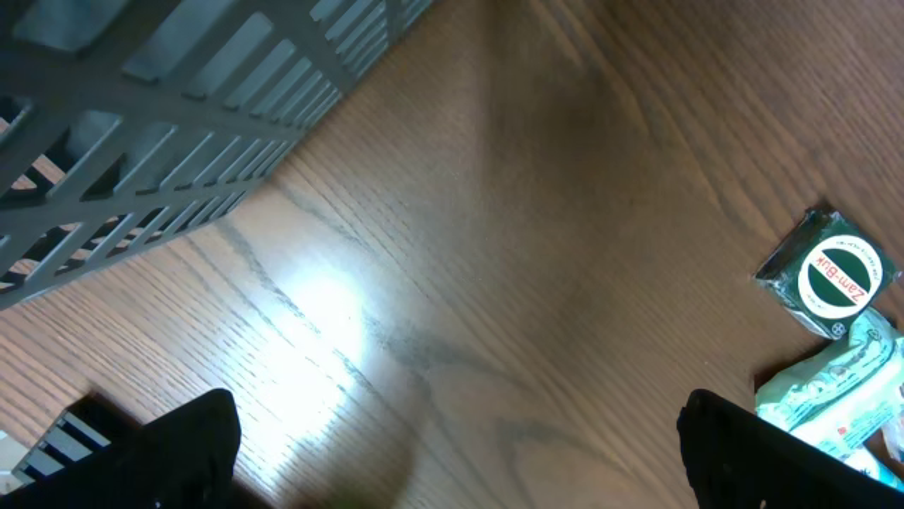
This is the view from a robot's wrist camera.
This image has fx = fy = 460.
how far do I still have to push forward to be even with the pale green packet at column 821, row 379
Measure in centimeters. About 16.7 cm.
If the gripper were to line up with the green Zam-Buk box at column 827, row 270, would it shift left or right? Hmm, right.
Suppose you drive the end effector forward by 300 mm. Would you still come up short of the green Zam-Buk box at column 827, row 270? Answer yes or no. no
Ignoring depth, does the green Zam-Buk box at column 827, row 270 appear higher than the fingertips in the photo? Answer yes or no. Yes.
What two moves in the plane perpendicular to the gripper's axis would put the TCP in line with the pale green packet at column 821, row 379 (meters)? Aligning the claw with the pale green packet at column 821, row 379 in the gripper frame takes 0.246 m to the right and 0.137 m down.
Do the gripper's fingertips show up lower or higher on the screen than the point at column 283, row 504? In the picture, the gripper's fingertips appear higher than the point at column 283, row 504.
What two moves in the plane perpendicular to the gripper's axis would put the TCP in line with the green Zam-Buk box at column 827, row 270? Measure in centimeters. The gripper should go 24.3 cm to the right and 6.8 cm down.
